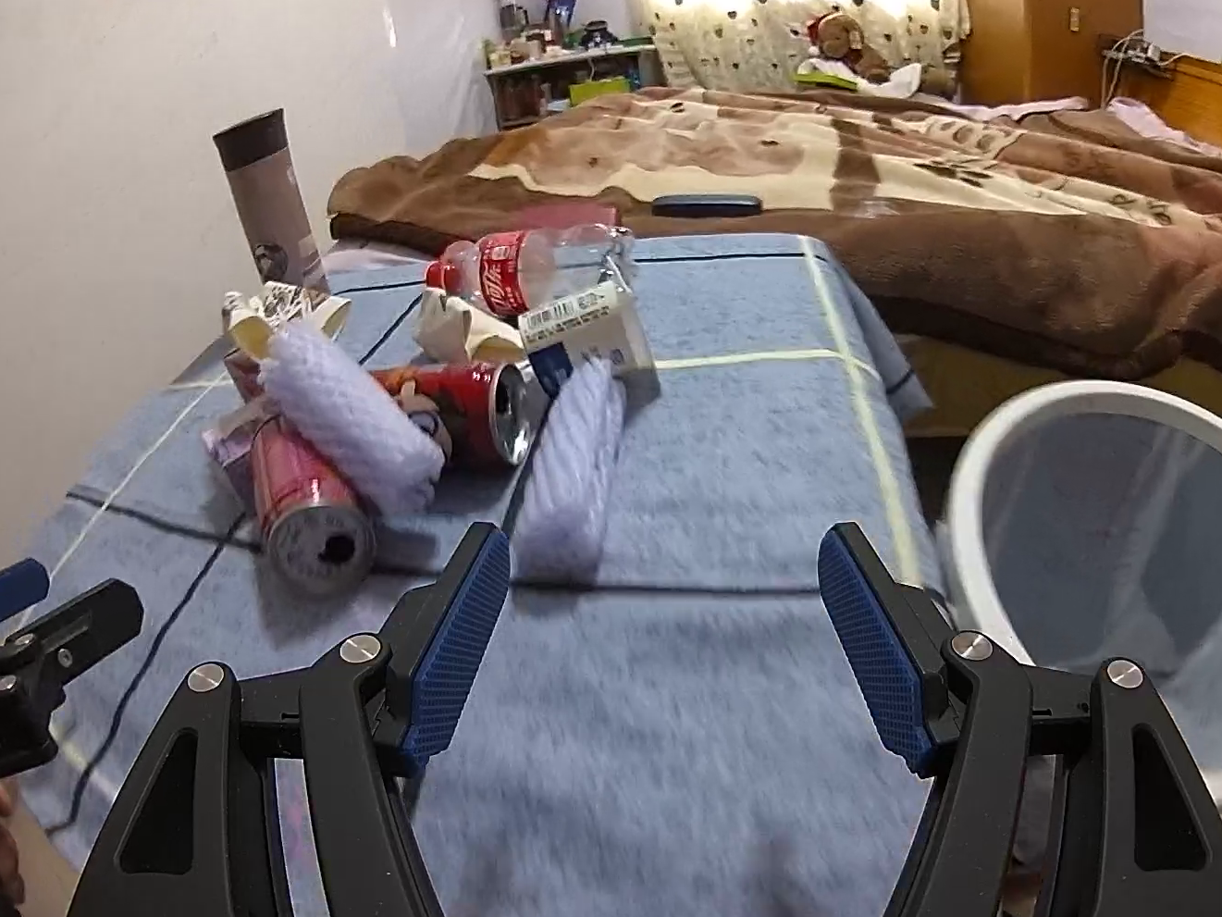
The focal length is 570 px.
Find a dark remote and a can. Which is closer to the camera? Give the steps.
Dark remote: at (707, 204), depth: about 70.2 cm
Can: at (306, 501), depth: about 18.4 cm
Comparison: 18.4 < 70.2
Answer: can
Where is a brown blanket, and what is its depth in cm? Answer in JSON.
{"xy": [996, 214], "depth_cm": 57.0}
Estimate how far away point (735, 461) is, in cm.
24.5
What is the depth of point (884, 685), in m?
0.077
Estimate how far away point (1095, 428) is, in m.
0.249
